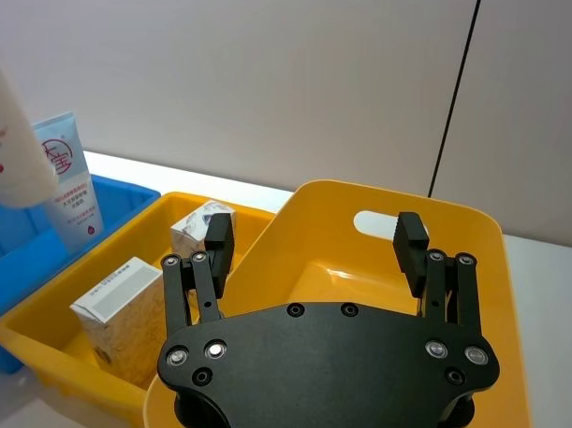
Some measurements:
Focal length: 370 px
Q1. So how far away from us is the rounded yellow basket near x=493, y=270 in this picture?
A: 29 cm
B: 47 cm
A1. A

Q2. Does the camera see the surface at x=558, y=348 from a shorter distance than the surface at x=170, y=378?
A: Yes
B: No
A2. B

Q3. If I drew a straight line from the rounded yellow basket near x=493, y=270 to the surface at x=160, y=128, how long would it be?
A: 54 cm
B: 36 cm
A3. A

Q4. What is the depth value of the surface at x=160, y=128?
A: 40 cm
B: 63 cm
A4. B

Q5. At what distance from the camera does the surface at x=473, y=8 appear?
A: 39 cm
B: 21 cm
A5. A

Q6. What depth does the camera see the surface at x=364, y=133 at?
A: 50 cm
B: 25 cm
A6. A

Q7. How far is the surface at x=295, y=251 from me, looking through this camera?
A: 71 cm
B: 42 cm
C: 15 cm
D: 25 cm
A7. B

